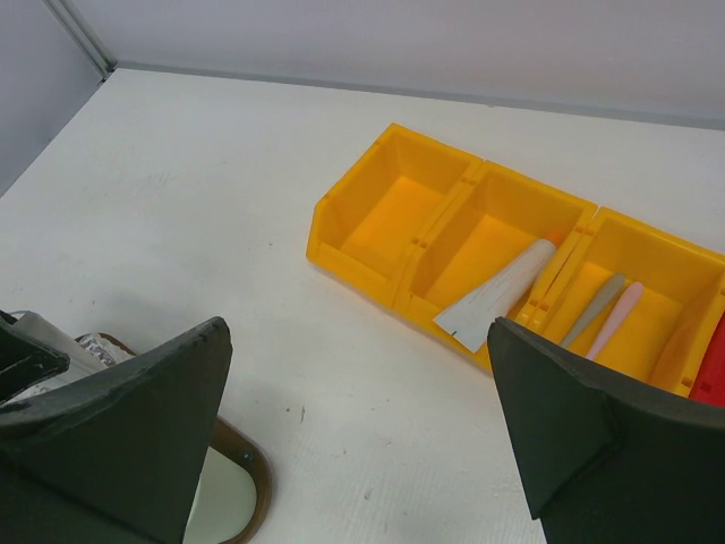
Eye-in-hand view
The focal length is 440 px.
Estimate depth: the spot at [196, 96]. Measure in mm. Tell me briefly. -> Its depth is about 734 millimeters.
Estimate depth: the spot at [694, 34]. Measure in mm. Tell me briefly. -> Its depth is about 478 millimeters.
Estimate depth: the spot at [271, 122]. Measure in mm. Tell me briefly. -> Its depth is about 667 millimeters.
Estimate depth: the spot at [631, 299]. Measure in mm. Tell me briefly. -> Its depth is about 422 millimeters.
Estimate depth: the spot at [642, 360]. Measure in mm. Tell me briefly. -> Its depth is about 406 millimeters.
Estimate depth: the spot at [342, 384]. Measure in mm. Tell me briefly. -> Its depth is about 445 millimeters.
